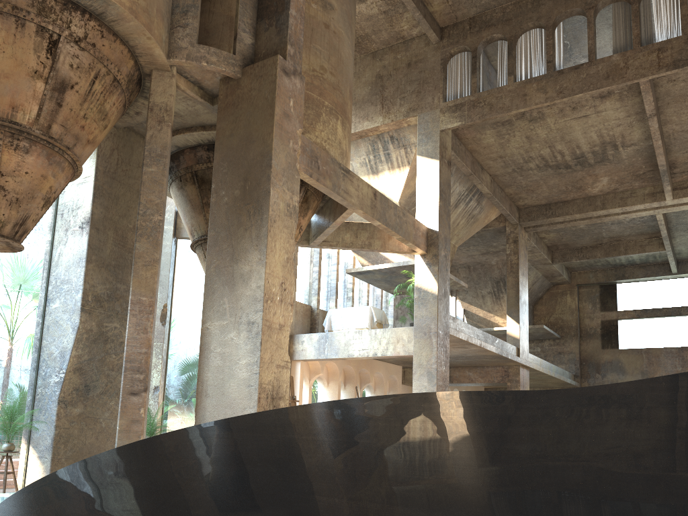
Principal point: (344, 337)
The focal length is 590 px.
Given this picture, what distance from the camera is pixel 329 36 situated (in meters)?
11.0

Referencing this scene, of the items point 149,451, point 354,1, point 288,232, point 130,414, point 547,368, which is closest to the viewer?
point 149,451

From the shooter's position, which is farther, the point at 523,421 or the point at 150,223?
the point at 150,223

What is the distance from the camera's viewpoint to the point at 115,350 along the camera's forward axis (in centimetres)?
981

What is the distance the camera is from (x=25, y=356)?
1650 inches

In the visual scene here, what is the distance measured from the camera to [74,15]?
704 centimetres

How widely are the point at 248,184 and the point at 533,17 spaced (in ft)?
31.3

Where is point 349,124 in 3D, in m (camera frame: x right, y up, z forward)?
(0.11, 4.24, 11.74)

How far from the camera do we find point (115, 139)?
992 cm

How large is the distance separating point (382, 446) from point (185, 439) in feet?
1.38

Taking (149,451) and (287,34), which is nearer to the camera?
(149,451)

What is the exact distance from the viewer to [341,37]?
1138 cm

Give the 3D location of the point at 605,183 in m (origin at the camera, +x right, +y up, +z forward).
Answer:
(8.16, 4.80, 18.41)

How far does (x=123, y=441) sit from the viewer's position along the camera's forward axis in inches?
294

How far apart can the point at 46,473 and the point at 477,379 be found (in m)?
14.7

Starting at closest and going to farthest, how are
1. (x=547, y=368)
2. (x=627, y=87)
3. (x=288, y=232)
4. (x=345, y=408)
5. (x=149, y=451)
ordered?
(x=149, y=451) < (x=345, y=408) < (x=288, y=232) < (x=627, y=87) < (x=547, y=368)

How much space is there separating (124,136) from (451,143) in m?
8.27

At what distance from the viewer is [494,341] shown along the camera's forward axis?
17954 mm

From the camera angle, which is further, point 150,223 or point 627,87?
point 627,87

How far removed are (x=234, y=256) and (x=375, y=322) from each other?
8.57 meters

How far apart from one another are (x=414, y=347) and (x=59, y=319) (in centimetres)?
765

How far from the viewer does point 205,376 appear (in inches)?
309

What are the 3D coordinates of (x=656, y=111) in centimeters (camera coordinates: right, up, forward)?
(710, 516, 1343)
